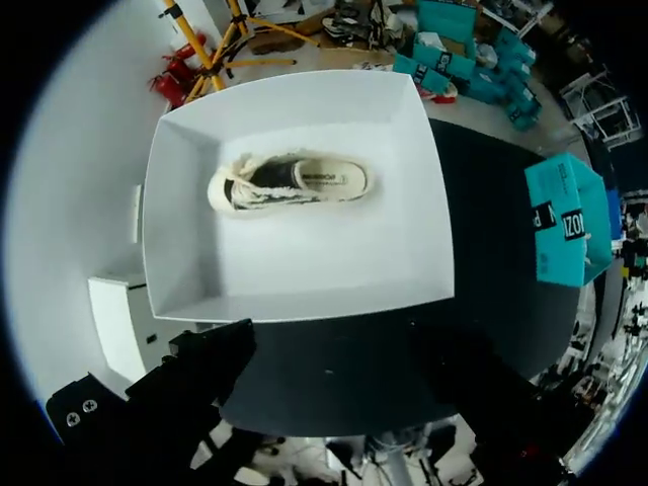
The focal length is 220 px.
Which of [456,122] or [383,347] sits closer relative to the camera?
[383,347]

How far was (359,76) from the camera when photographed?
21.4 centimetres

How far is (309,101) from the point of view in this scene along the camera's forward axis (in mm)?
266

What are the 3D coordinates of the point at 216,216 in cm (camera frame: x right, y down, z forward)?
(-20.5, -6.0, 34.3)

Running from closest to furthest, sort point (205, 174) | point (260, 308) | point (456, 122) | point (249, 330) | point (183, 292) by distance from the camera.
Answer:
point (249, 330)
point (260, 308)
point (183, 292)
point (205, 174)
point (456, 122)

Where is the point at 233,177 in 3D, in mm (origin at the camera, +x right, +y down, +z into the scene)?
(-138, -102, 271)

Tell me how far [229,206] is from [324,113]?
0.703ft

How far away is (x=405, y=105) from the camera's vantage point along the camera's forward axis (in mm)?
250

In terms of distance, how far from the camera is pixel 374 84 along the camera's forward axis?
230 millimetres

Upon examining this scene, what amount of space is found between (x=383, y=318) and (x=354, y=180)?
9.13 inches

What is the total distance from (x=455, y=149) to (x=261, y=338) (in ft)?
1.72

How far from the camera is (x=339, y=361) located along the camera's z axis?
348mm

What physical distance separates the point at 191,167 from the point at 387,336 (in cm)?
46.2

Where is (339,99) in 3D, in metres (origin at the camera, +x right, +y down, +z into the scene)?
(0.014, -0.226, 0.267)

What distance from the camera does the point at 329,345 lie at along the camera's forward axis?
0.35m

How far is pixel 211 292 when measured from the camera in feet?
1.13

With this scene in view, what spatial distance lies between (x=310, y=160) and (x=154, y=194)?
0.24m

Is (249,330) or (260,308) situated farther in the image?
(260,308)

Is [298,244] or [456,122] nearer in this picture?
[298,244]

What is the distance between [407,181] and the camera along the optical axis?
12.06 inches

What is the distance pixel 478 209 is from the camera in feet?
1.14

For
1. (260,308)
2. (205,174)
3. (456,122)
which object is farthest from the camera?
(456,122)

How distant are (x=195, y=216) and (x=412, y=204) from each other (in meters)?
0.37
